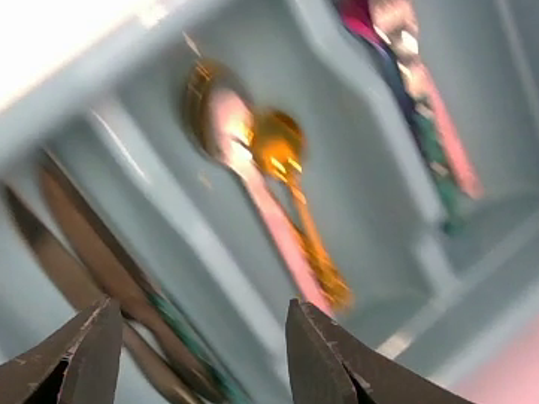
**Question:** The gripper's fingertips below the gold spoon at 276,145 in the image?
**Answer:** Yes.

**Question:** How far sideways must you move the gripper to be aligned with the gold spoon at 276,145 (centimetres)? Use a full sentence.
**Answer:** The lateral move that lines the hand up with the gold spoon at 276,145 is 4 cm right.

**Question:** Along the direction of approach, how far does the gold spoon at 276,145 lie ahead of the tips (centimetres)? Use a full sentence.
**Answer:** Looking down the gripper's axis, the fingertips are behind the gold spoon at 276,145 by 19 cm.

